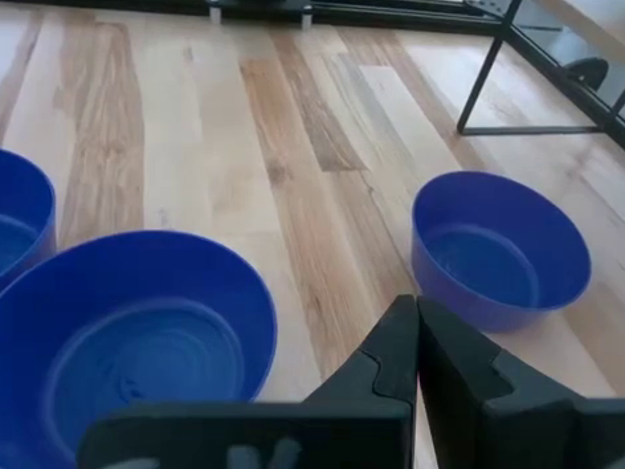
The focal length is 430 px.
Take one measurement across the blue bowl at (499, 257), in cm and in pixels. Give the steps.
Actual size ≈ 11.4 cm
Opposite edges: (415, 201), (571, 301)
Size in pixels = sqrt((571 - 415)^2 + (301 - 201)^2) = 185 px
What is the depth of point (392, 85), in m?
0.466
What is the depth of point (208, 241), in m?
0.220
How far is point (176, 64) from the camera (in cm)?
40.7
